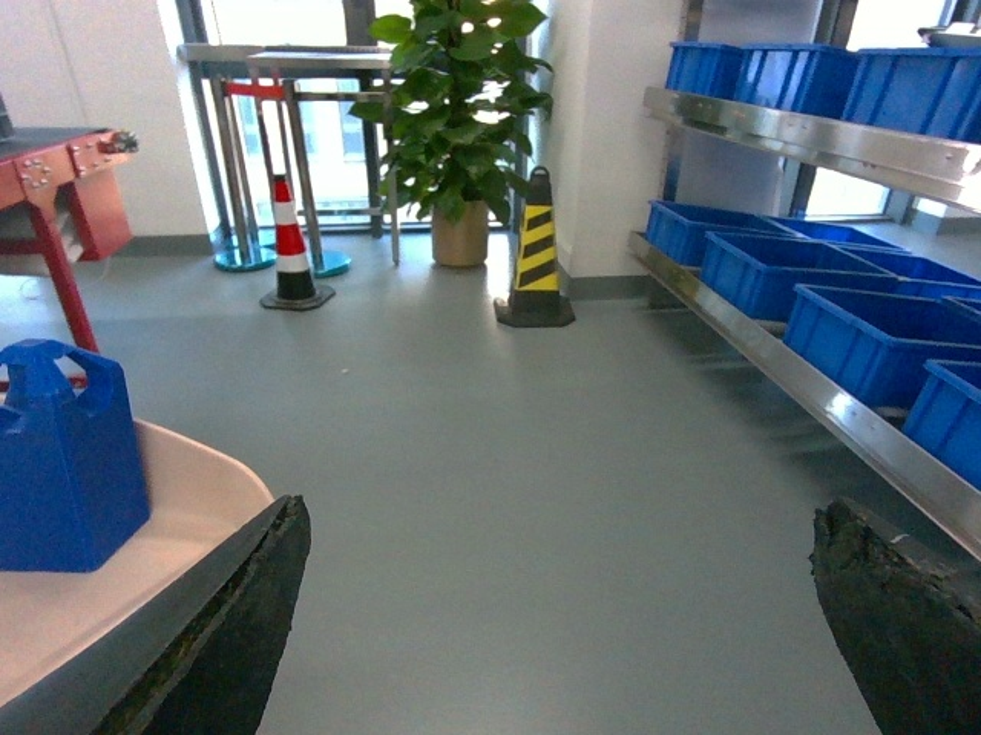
Query: Distance from the end of the fingers to the tray near 137,568, please.
Result: Approx. 22.7 cm.
